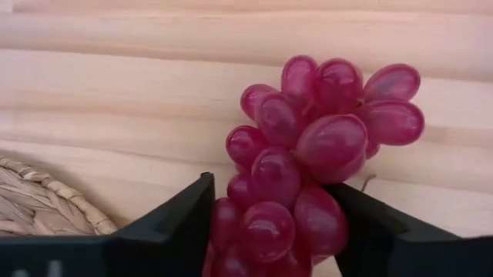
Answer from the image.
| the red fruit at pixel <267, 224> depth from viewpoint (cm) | 7 |
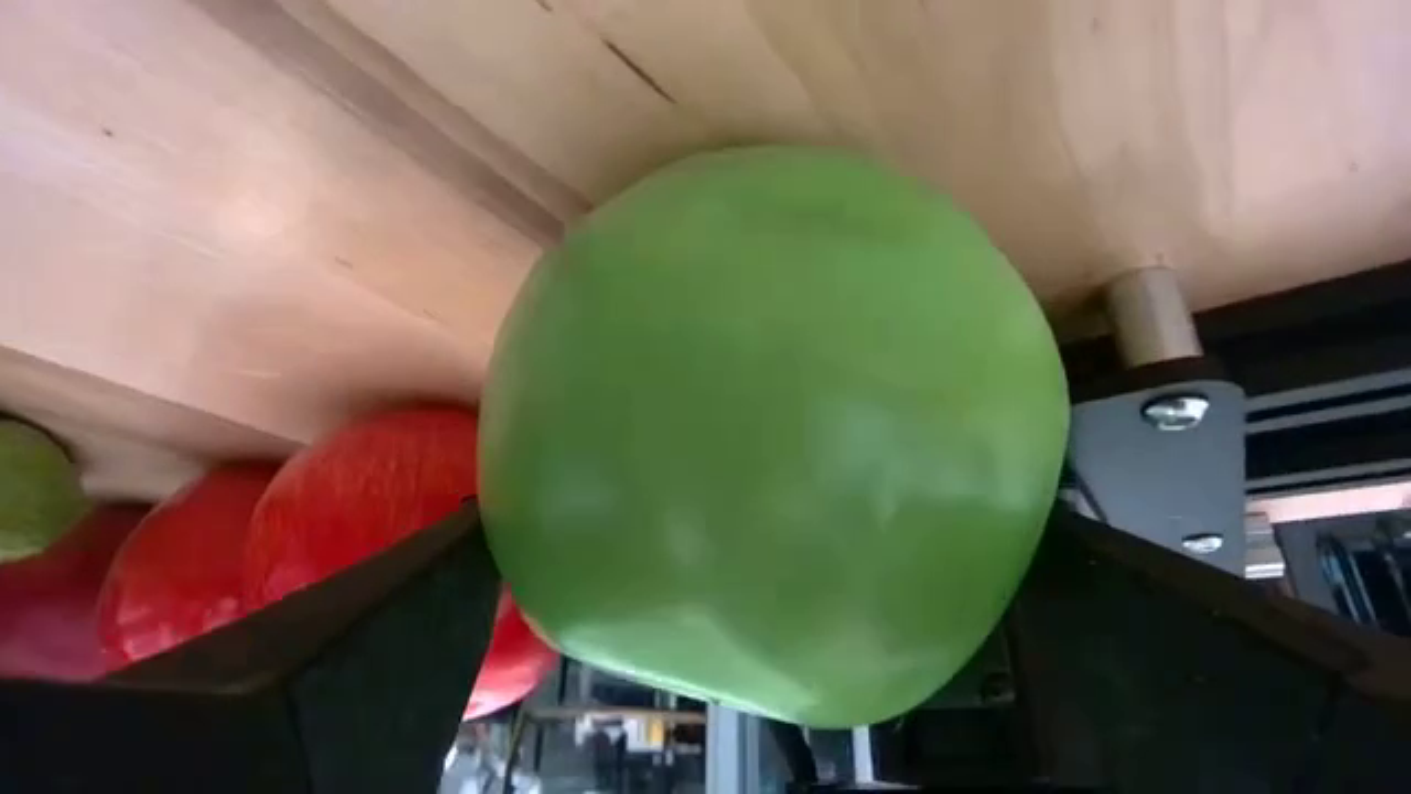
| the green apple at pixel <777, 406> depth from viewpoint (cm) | 7 |
